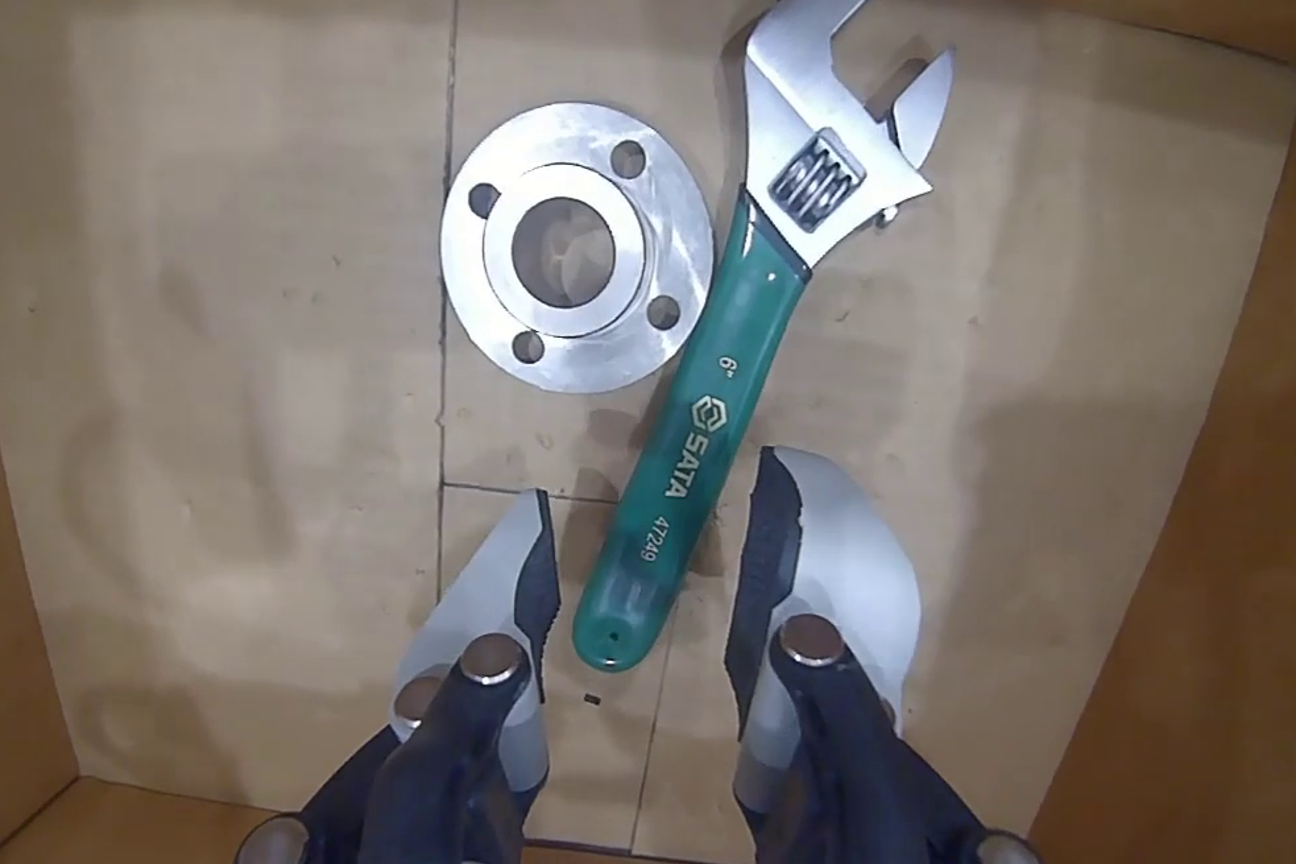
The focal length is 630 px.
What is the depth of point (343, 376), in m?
0.139
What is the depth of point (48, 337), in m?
0.138
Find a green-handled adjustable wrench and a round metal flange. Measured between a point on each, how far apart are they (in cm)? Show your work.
Green-handled adjustable wrench: pixel (831, 168), depth: about 11.3 cm
Round metal flange: pixel (560, 327), depth: about 12.5 cm
Difference across the image: about 5.8 cm
Depth difference = 12.5 - 11.3 = 1.2 cm
Total distance = sqrt(difference across the image^2 + depth difference^2) = sqrt(5.8^2 + 1.2^2) = 5.9 cm
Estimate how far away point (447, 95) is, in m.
0.120
